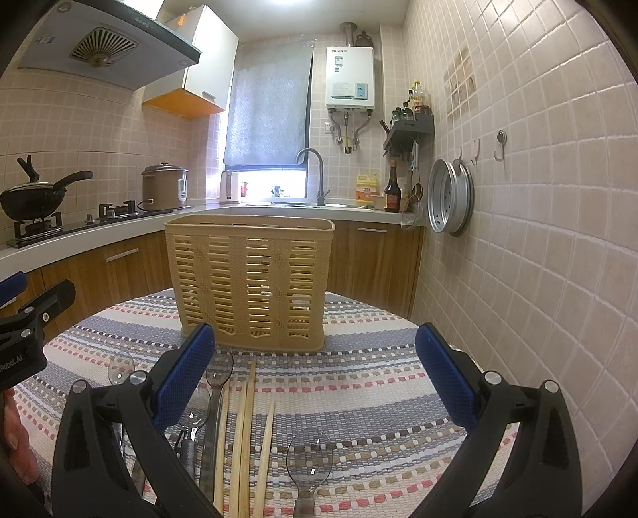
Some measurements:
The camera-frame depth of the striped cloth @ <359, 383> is 228 mm.
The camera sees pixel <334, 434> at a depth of 164 mm.
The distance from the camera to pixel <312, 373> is 238 mm.
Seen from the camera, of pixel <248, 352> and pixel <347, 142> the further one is pixel <347, 142>.
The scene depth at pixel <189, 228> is 226 mm.
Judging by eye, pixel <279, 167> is 1731 mm from the camera.
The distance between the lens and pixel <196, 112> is 1341 mm.
